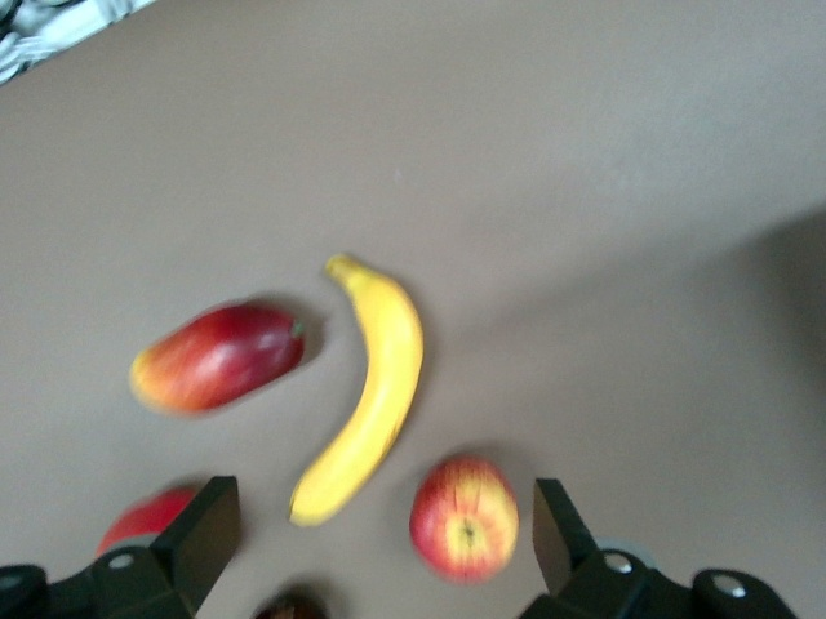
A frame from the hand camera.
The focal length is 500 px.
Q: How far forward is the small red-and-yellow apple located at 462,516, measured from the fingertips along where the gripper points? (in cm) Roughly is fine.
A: roughly 14 cm
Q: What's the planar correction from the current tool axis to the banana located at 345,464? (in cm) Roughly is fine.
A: 4 cm to the left, 6 cm down
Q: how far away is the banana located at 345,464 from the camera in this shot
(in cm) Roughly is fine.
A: roughly 34 cm
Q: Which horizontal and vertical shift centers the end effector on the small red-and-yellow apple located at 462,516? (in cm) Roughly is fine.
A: 4 cm to the right, 8 cm down
